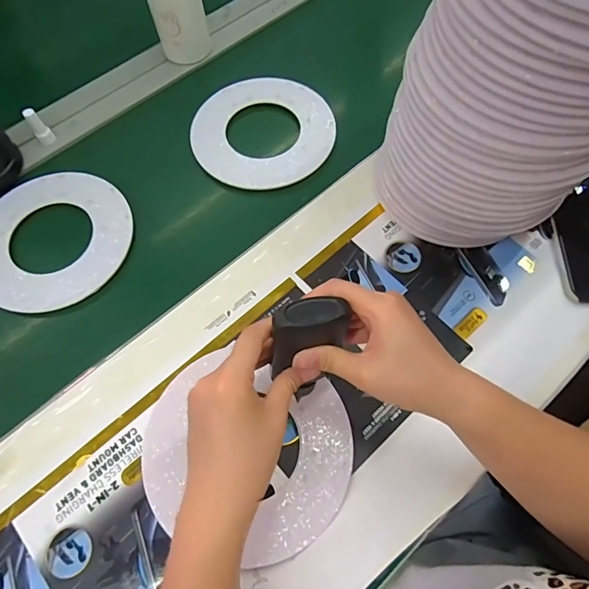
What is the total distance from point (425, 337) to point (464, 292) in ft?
0.701

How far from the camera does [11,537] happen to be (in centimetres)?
40.1

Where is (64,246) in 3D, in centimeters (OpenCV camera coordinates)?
(-27.8, -5.8, 52.3)

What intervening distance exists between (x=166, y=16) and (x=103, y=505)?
23.89 inches

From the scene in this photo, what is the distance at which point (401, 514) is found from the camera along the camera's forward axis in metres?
0.398

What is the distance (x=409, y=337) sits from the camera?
0.936 ft

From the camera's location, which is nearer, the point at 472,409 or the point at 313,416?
the point at 472,409

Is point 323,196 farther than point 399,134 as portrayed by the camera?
Yes

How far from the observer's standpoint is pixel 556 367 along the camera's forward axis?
1.473 feet

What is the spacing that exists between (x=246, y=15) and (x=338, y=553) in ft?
2.492

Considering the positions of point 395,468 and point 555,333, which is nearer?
point 395,468

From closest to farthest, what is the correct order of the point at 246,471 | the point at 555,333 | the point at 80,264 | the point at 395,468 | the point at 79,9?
the point at 246,471
the point at 395,468
the point at 555,333
the point at 80,264
the point at 79,9

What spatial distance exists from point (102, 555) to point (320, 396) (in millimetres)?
244

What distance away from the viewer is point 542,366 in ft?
1.489

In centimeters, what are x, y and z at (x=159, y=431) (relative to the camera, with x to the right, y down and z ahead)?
(-13.0, 13.3, 41.7)

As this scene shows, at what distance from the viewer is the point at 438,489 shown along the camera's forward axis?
0.405m

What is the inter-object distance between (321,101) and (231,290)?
0.999ft

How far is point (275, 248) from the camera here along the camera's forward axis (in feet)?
1.704

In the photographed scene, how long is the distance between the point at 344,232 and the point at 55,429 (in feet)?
1.229

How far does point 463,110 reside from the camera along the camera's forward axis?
16.15 inches

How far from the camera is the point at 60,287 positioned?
0.503m

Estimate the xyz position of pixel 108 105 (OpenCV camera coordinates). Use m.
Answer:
(-0.275, -0.280, 0.640)

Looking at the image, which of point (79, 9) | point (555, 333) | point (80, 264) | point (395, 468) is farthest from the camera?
point (79, 9)
